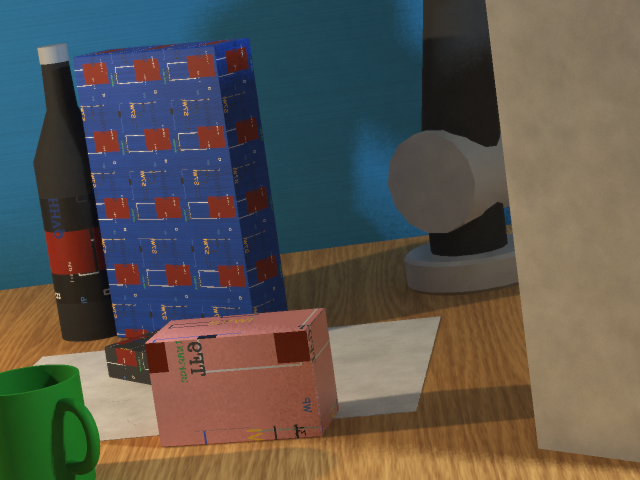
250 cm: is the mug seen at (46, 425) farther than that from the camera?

no

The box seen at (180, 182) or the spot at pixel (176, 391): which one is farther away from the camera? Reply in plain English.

I'd go with the box seen at (180, 182).

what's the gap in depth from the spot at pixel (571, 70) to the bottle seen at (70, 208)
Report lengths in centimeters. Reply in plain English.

The gap is 61 cm.

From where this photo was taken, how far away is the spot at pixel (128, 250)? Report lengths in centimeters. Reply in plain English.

Close to 183 cm.

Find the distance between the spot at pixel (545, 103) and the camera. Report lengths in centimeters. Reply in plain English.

It's roughly 125 cm from the lens.

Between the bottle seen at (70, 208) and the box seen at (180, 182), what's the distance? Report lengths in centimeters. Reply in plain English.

About 14 cm.

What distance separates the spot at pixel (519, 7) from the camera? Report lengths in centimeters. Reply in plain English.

About 125 cm.

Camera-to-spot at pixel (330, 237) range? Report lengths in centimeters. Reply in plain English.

Close to 220 cm.

